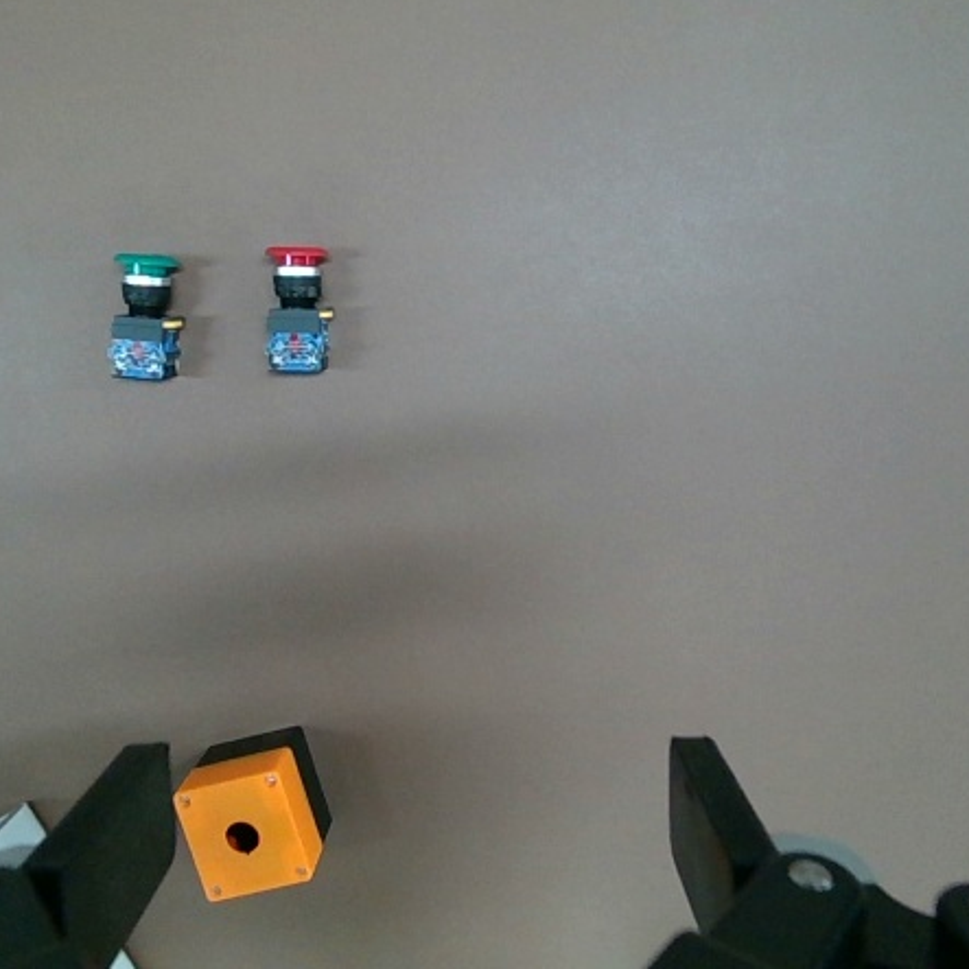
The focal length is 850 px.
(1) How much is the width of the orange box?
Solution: 0.090 m
